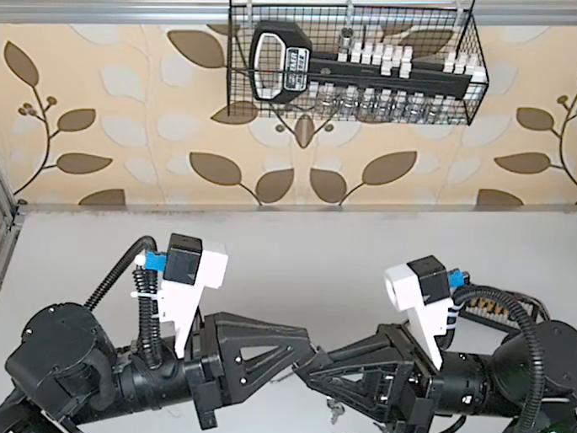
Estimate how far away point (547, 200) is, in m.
1.247
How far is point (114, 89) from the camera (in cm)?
106.3
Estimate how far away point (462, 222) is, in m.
1.223
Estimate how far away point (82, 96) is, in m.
1.078
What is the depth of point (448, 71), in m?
0.837
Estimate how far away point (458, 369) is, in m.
0.544
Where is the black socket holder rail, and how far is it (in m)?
(284, 67), 0.860 m
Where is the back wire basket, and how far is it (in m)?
(337, 48), 0.829 m
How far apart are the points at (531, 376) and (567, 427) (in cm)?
14.0
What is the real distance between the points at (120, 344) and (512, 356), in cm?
31.2
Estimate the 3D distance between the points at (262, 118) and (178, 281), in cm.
71.7
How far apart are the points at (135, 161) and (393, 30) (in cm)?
52.4
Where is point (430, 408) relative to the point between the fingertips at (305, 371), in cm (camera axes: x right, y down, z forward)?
10.0, 2.6, -2.8
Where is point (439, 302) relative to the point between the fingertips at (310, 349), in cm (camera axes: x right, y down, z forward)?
10.6, -4.1, -1.9
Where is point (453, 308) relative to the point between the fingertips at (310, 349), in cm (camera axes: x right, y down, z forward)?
12.3, -3.5, -0.3
